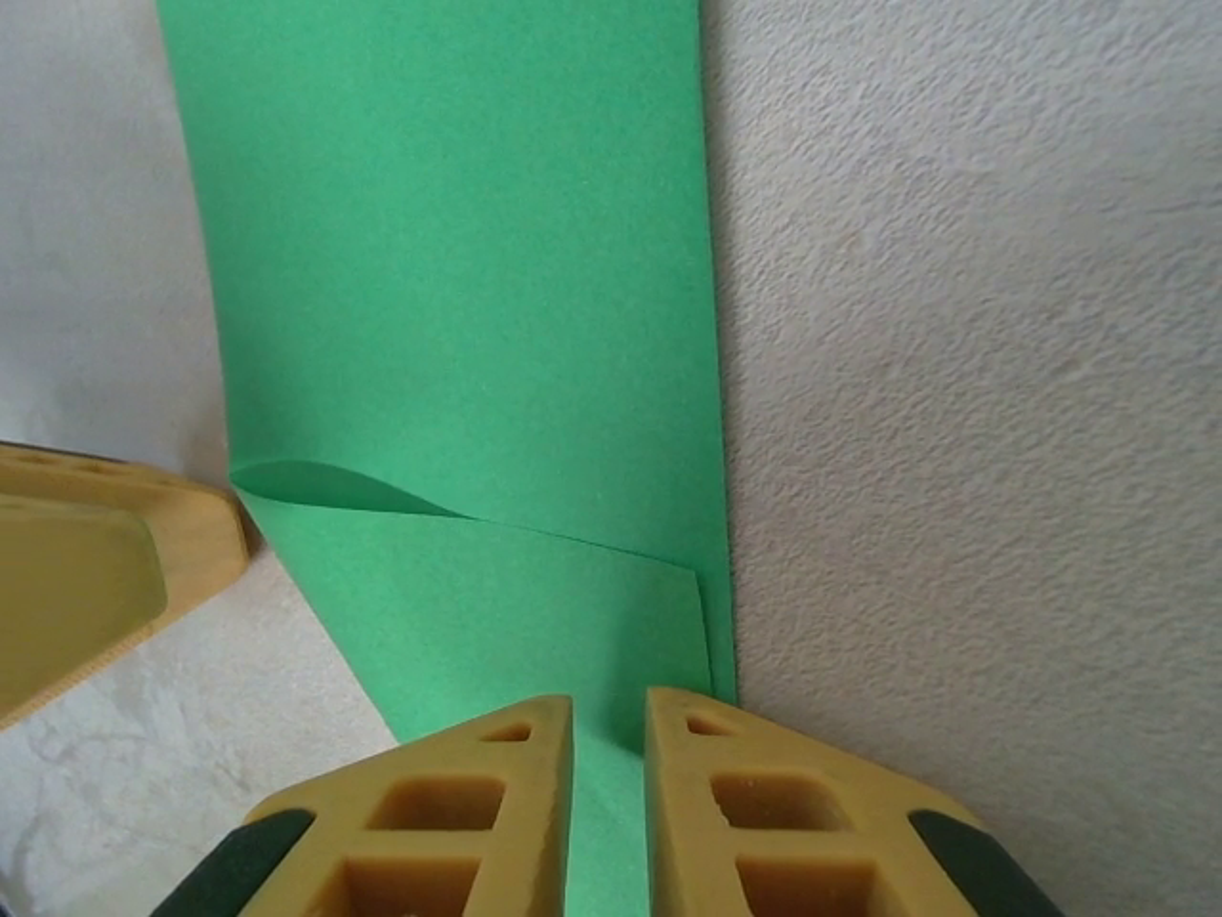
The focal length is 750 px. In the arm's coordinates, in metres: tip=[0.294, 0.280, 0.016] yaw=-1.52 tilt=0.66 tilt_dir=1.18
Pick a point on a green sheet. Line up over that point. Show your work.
Green sheet: pixel (451, 191)
Spot straight below the gripper: (627, 713)
Error right in the image ≈ -0.026 m
Error up in the image ≈ 0.066 m
Image right, in the arm's axes = (cos(yaw), sin(yaw)) = (cos(-1.52), sin(-1.52)) = (0.051, -0.999)
Image up, in the arm's axes = (-sin(yaw), cos(yaw)) = (0.999, 0.051)
Move = error right * image right + error up * image up = -0.026 * (0.051, -0.999) + 0.066 * (0.999, 0.051) = (0.065, 0.029) m
Target = tip + move = (0.294, 0.280) + (0.065, 0.029) = (0.359, 0.309) m
Distance to move = sqrt(0.065^2 + 0.029^2) = 0.071 m
Lined up to begin with (within 0.02 m)? 0.071 >= 0.02, so no
